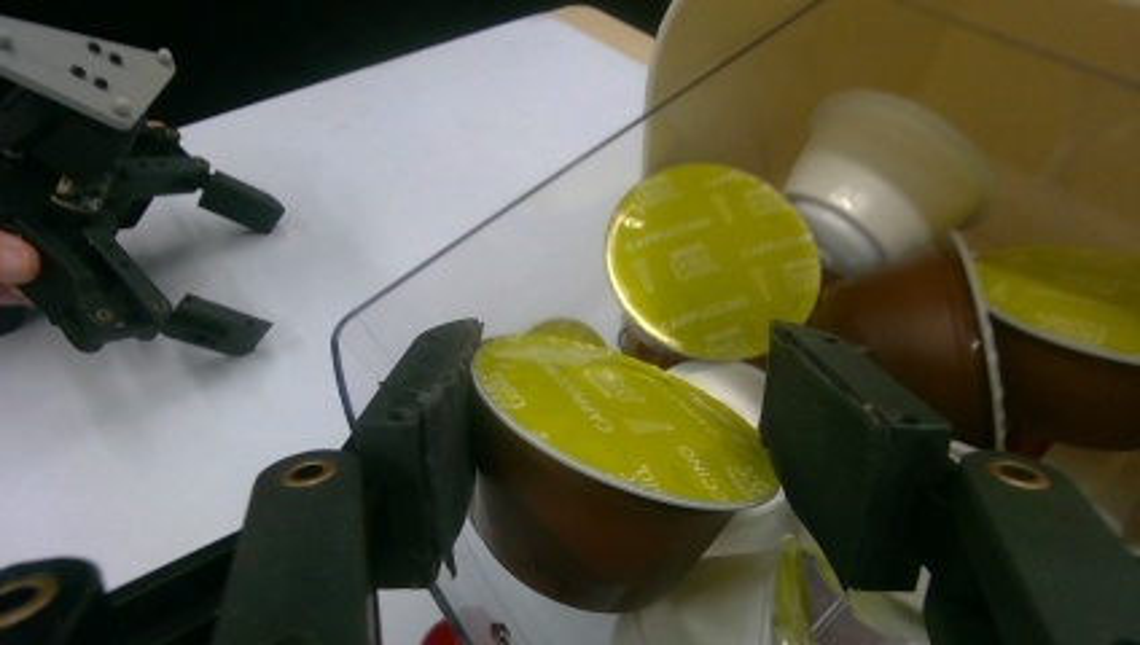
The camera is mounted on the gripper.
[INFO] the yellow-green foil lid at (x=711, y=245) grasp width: 5.0 cm
